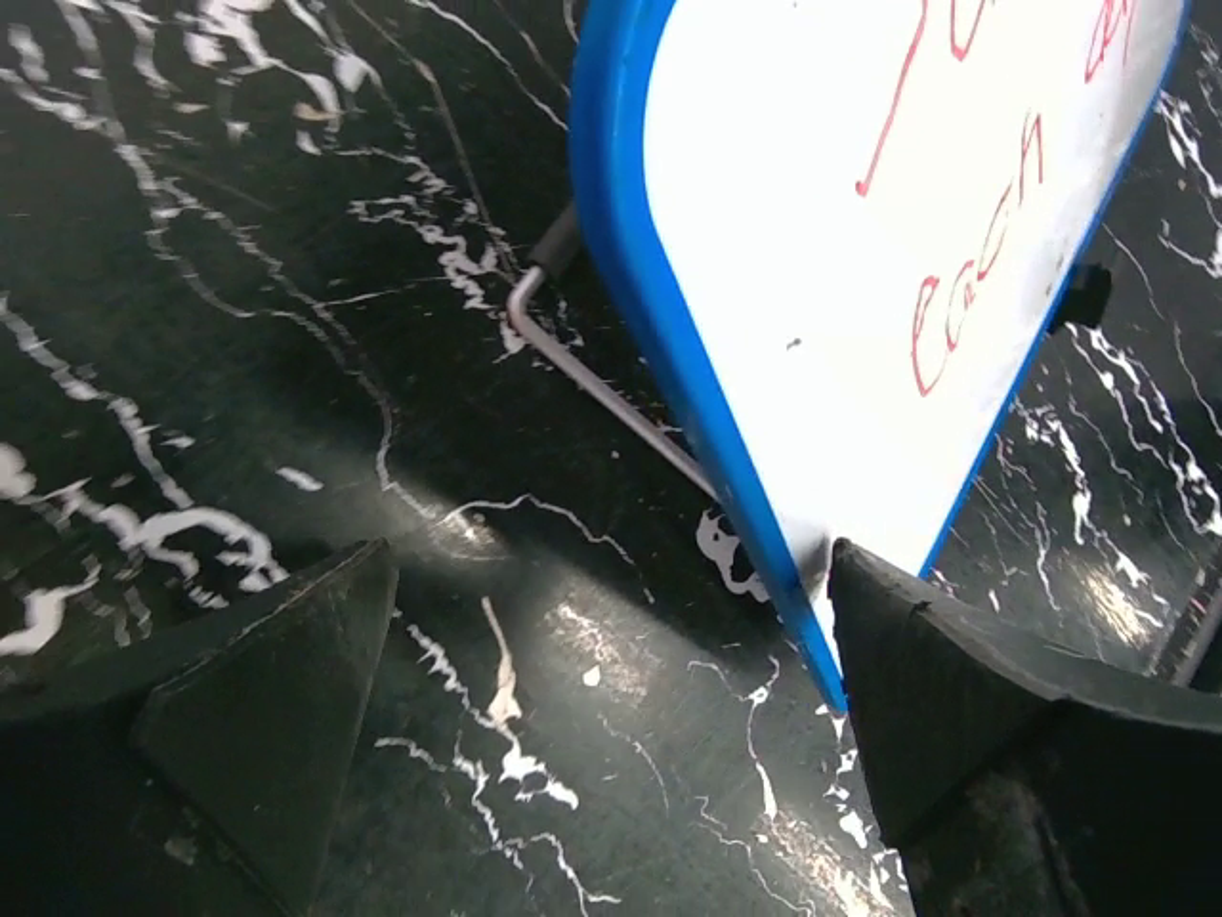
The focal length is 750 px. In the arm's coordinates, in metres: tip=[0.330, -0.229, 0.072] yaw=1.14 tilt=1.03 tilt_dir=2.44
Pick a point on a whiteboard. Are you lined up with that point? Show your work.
Whiteboard: pixel (842, 201)
Where the gripper would land if lowered vertically: (517, 557)
Offset right in the image ≈ 0.009 m
Offset up in the image ≈ 0.050 m
Image right, in the arm's axes = (cos(yaw), sin(yaw)) = (cos(1.14), sin(1.14)) = (0.418, 0.909)
Image up, in the arm's axes = (-sin(yaw), cos(yaw)) = (-0.909, 0.418)
Move = offset right · image right + offset up · image up = 0.009 · (0.418, 0.909) + 0.050 · (-0.909, 0.418) = (-0.042, 0.029) m
New position = tip + move = (0.330, -0.229) + (-0.042, 0.029) = (0.288, -0.200) m
Distance to move = √((-0.042)² + 0.029²) = 0.051 m
Lined up (within 0.02 m)? 0.051 ≥ 0.02, so no
